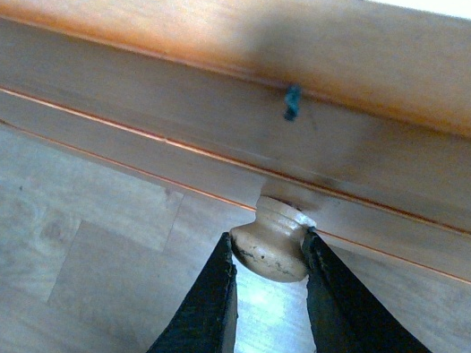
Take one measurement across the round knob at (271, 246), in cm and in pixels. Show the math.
Actual size ≈ 2.0 cm
Endpoints: (259, 274), (289, 205)
Size in pixels = √((289 − 259)² + (274 − 205)²) = 75 px
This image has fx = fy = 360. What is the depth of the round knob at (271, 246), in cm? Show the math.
Distance from the camera = focal length × actual size / size in pixels = 360 × 2.0 / 75 = 9.6 cm
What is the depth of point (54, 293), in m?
0.435
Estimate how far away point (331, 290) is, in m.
0.076
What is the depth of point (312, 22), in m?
0.041
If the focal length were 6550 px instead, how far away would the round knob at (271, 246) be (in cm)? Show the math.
Distance from the camera = focal length × actual size / size in pixels = 6550 × 2.0 / 75 = 174.7 cm
